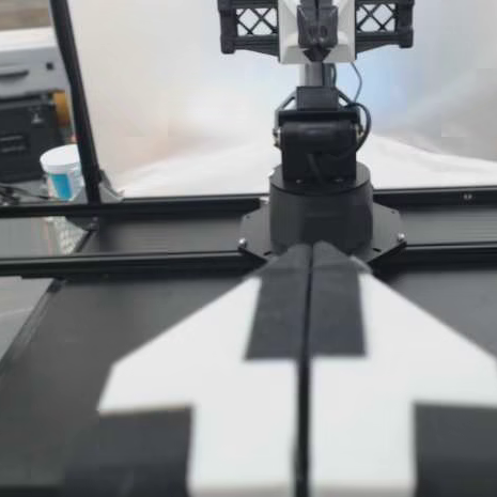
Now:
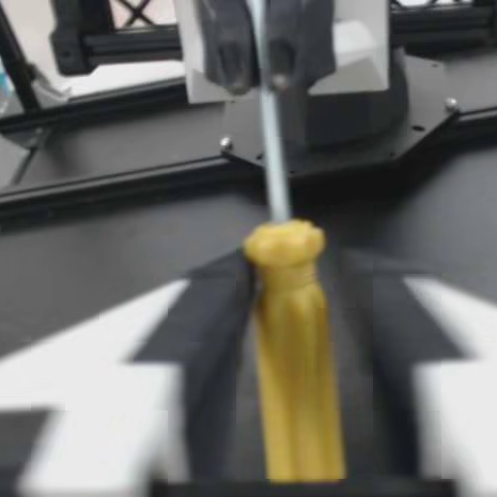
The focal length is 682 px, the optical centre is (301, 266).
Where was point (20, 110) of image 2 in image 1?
[85, 201]
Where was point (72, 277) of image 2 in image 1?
[123, 316]
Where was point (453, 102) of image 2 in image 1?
[402, 236]
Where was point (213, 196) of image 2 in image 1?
[227, 277]
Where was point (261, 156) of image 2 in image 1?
[268, 253]
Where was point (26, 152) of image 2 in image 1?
[85, 232]
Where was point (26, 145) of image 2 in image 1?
[85, 227]
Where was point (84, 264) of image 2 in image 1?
[132, 309]
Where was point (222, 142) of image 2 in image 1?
[240, 241]
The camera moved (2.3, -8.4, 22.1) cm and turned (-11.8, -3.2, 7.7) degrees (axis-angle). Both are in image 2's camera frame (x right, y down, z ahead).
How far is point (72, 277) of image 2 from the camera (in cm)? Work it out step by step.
Same point in image 1: (123, 316)
Lens distortion: small
With the camera's turn undone = (123, 316) rotated by (11.8, 3.2, -7.7) degrees = (162, 196)
Shift in x = 162 - 72 = 90 px
Pixels from centre = 162 - 301 = -139 px
Depth = (focal length * move right - pixels from centre * move ahead) / shift = (682 * 2.3 - (-139) * 22.1) / 90 = (1568.6 - (-3071.9)) / 90 = 4640.5 / 90 = 51.6 cm
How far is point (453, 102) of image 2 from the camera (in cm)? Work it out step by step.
Same point in image 1: (402, 236)
Lens distortion: small
With the camera's turn undone = (402, 236) rotated by (11.8, 3.2, -7.7) degrees = (430, 75)
Shift in y = 75 - 102 = -27 px
Pixels from centre = 75 - 266 = -191 px
Depth = (focal length * move down - pixels from centre * move ahead) / shift = (682 * (-8.4) - (-191) * 22.1) / (-27) = (-5728.8 - (-4221.1)) / (-27) = -1507.7 / (-27) = 55.8 cm
